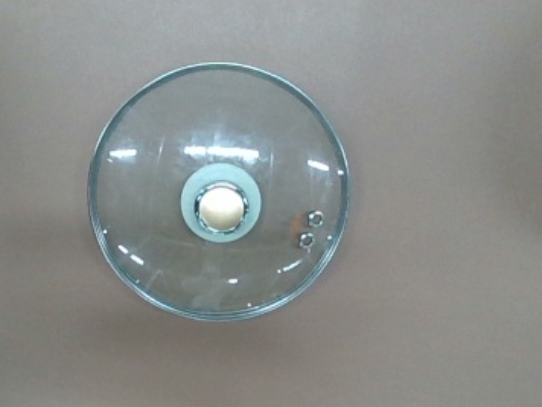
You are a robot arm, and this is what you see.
I need to know if the spot at (186, 11) is closer than 20 cm to the camera. (yes/no)
Answer: no
Report the point-to-point distance between the spot at (328, 61) and the spot at (226, 46). Answer in centimetres. No need to be exact.
Answer: Somewhere around 9 cm.
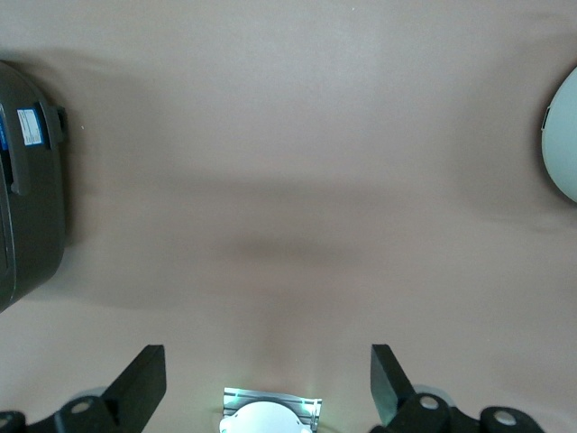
I need to know if the spot at (221, 52) is closer than 20 cm to the camera. (yes/no)
Answer: no
Report the point-to-point distance between the spot at (221, 52) and the spot at (73, 248). Answer in centimetres. No need to be exact.
Answer: Somewhere around 41 cm.
